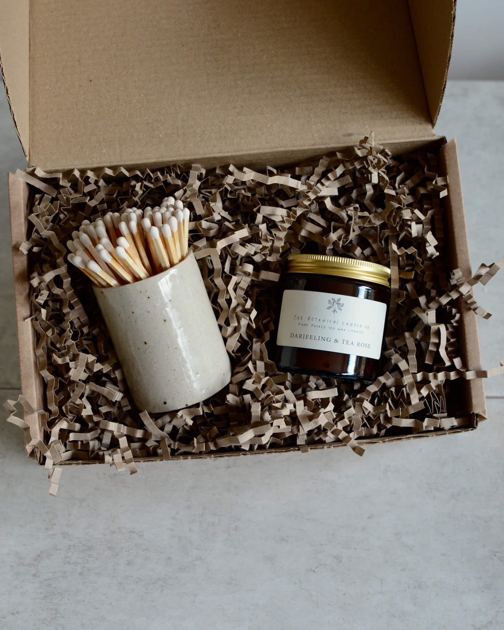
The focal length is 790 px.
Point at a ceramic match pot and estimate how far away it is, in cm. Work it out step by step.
Location: (166, 338)
Endpoints: (147, 278), (189, 405)
Size in pixels = √((189 - 147)² + (405 - 278)²) = 134 px
Physical size ≈ 7.8 cm
Distance = focal length · physical size / size in pixels = 790 · 7.8 / 134 = 46.0 cm
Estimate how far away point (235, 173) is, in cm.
49.2
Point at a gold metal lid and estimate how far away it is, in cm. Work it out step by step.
Location: (339, 268)
Endpoints: (287, 260), (389, 274)
Size in pixels = √((389 - 287)² + (274 - 260)²) = 103 px
Physical size ≈ 6.1 cm
Distance = focal length · physical size / size in pixels = 790 · 6.1 / 103 = 46.8 cm
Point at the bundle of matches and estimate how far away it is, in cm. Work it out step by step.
Location: (131, 243)
Endpoints: (70, 262), (188, 225)
Size in pixels = √((188 - 70)² + (262 - 225)²) = 124 px
Physical size ≈ 6.9 cm
Distance = focal length · physical size / size in pixels = 790 · 6.9 / 124 = 44.0 cm
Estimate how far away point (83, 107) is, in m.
0.488
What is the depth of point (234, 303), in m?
0.496
